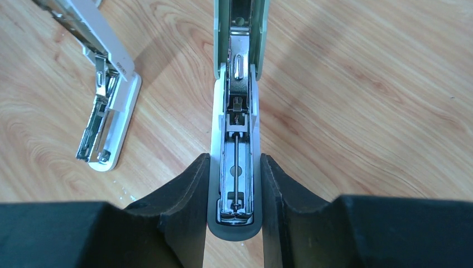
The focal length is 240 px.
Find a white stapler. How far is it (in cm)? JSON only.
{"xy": [240, 15], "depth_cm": 12.9}
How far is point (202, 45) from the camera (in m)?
0.241
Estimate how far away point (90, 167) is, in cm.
24.9
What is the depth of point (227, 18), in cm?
12.6
